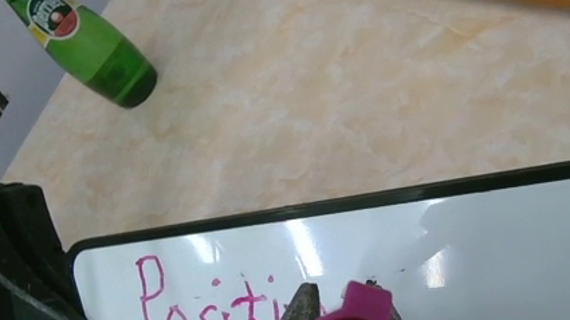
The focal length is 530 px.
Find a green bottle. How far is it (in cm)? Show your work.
Pixel: (82, 42)
Edges: (43, 46), (76, 3)
Span in pixels = √((76 - 43)² + (46 - 3)²) = 54 px
Physical span ≈ 5.3 cm
Distance from the camera = focal length × physical span / span in pixels = 530 × 5.3 / 54 = 52.0 cm
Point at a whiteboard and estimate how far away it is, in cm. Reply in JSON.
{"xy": [562, 283], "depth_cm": 17.5}
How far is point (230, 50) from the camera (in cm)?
54.7
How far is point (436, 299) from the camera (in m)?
0.20
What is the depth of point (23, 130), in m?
0.71
